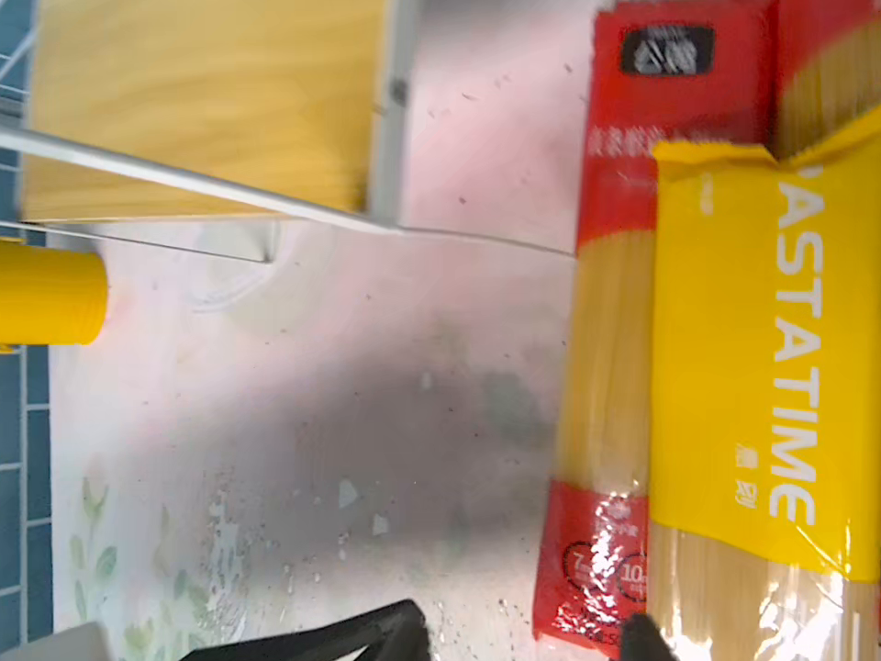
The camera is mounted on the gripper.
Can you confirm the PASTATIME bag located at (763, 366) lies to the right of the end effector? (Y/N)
Y
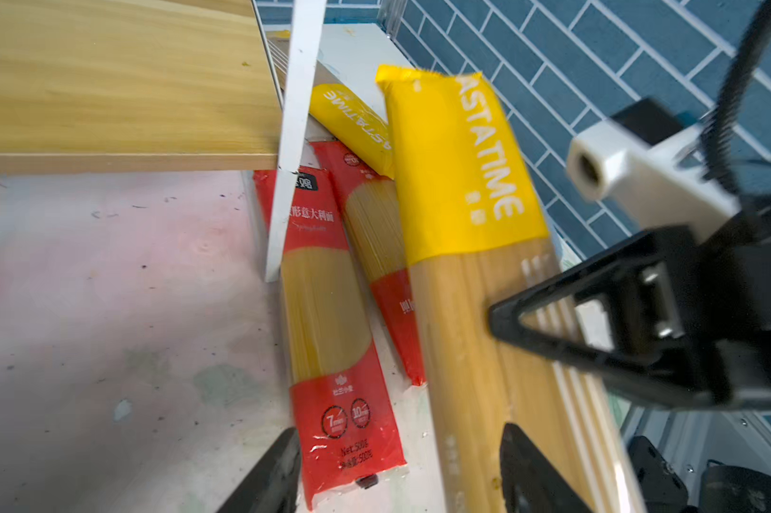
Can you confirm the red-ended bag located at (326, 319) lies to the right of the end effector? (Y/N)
N
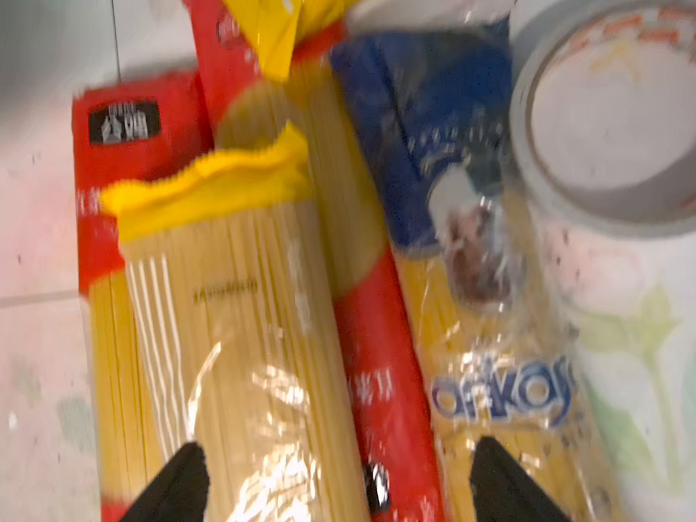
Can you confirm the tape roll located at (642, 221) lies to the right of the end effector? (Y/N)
Y
